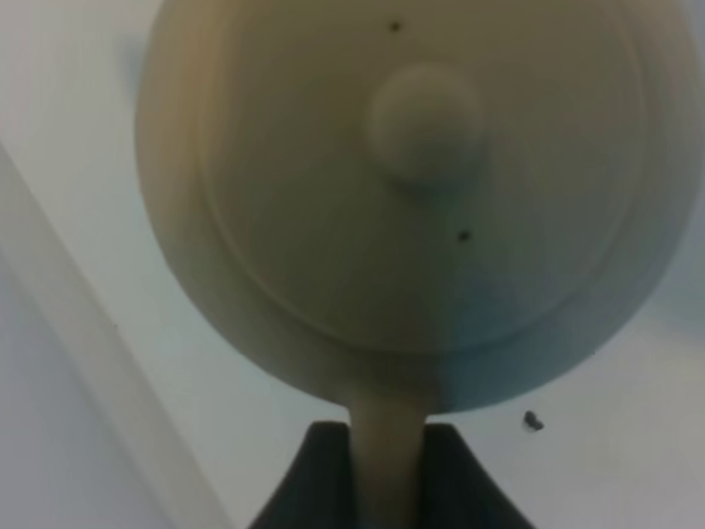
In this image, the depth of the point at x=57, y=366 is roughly 32.8 centimetres.
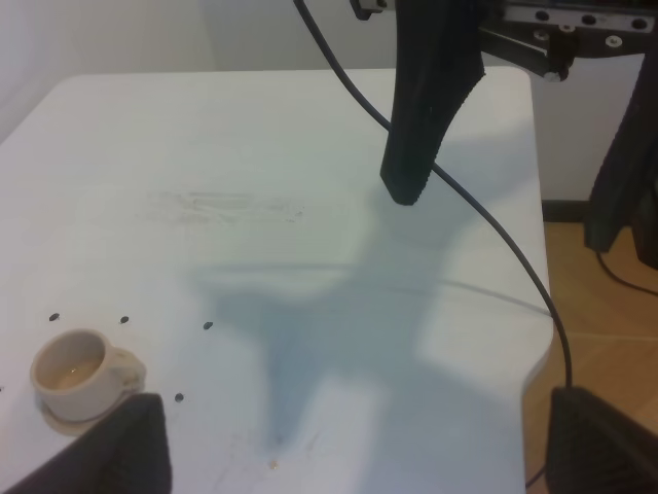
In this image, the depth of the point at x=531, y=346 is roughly 42.1 centimetres.
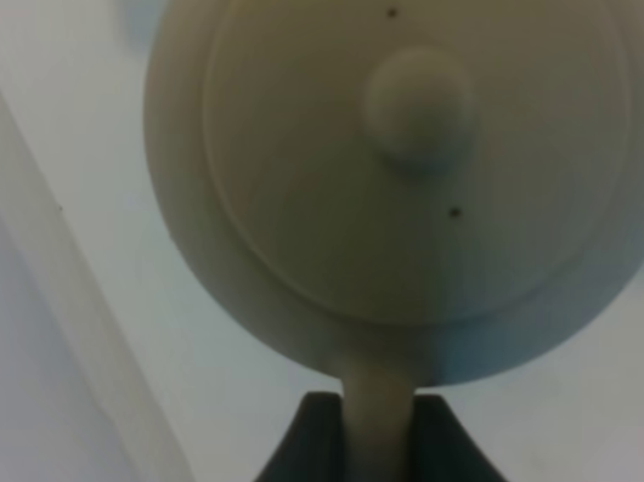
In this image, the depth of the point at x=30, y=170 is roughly 31.1 centimetres.
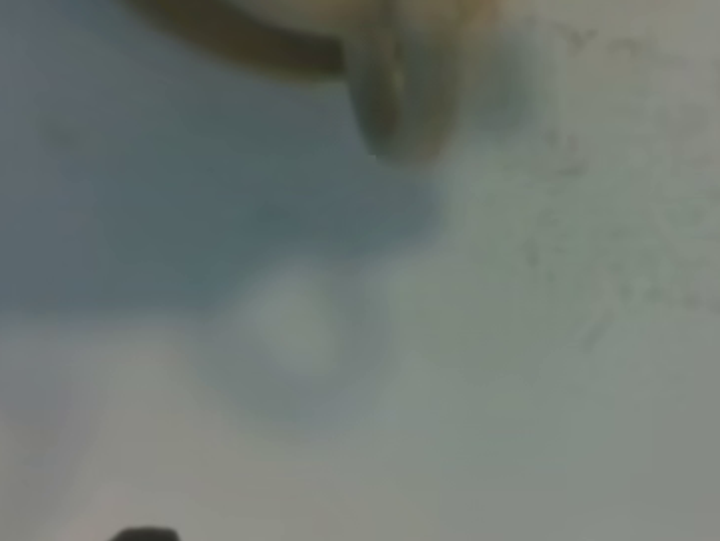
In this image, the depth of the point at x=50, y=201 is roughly 25.1 centimetres.
